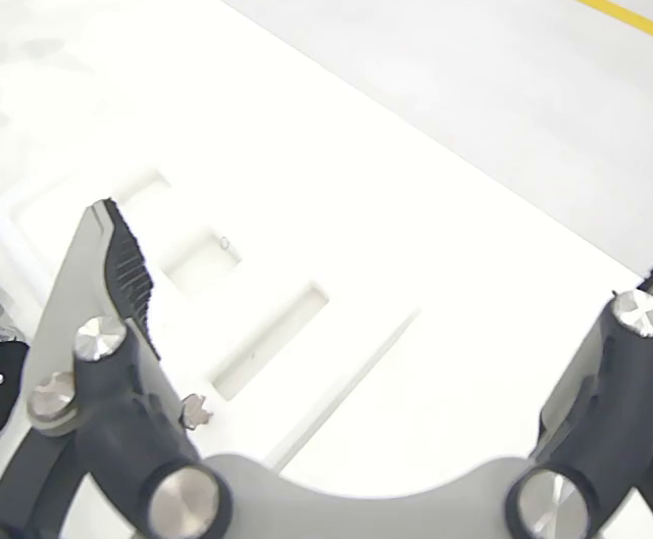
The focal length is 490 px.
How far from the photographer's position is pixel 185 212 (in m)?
0.413

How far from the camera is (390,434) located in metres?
0.363

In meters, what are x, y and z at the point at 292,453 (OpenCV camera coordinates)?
(-0.023, 0.116, 0.342)

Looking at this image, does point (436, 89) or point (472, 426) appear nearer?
point (472, 426)

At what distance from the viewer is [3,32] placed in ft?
1.860

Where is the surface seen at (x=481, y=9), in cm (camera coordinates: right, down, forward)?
(52.6, -90.6, 154.6)

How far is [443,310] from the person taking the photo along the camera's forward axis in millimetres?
397

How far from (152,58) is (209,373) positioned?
0.373 m

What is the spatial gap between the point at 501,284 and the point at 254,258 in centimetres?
20.2

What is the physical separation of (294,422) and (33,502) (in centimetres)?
25.9

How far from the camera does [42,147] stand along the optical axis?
486 millimetres

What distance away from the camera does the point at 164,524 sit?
0.212 ft

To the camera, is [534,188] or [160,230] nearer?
[160,230]

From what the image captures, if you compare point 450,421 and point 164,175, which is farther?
point 164,175

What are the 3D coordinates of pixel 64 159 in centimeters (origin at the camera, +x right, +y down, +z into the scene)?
(-25.0, -10.4, 47.8)

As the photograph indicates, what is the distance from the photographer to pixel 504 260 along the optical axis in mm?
413

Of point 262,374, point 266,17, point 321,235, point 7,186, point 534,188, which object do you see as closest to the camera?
point 262,374

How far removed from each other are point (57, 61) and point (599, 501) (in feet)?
2.095

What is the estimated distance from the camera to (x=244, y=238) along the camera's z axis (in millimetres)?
398

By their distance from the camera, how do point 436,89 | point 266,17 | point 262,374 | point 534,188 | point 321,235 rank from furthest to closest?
1. point 266,17
2. point 436,89
3. point 534,188
4. point 321,235
5. point 262,374

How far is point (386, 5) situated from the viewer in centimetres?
155.7

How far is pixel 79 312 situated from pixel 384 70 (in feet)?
4.765

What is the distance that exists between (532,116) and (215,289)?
1.220 metres
